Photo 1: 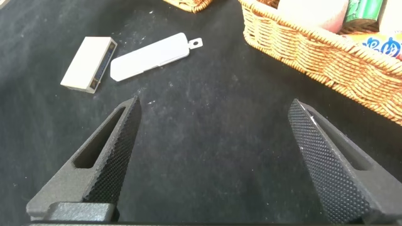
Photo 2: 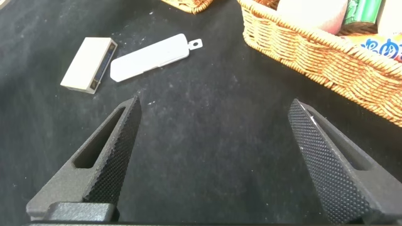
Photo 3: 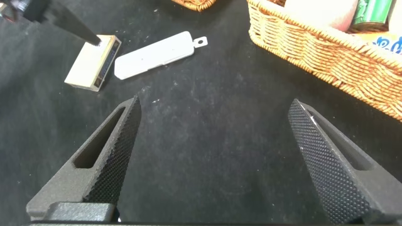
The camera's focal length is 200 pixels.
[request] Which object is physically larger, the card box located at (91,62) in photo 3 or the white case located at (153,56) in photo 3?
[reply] the white case
